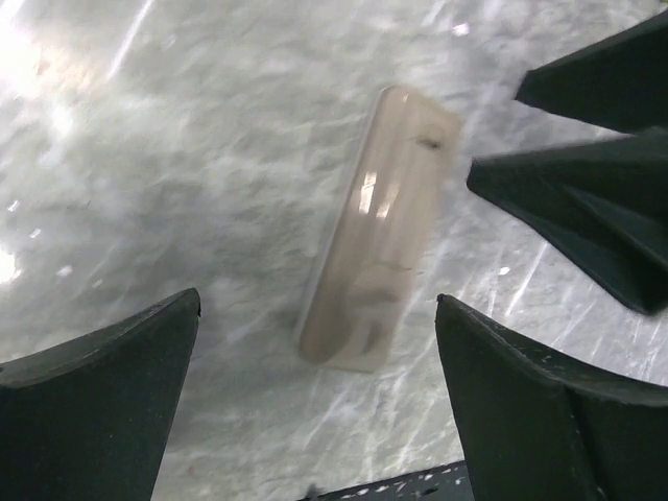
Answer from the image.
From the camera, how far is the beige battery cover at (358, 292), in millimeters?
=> about 182 mm
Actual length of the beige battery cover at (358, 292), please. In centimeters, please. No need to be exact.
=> about 13 cm
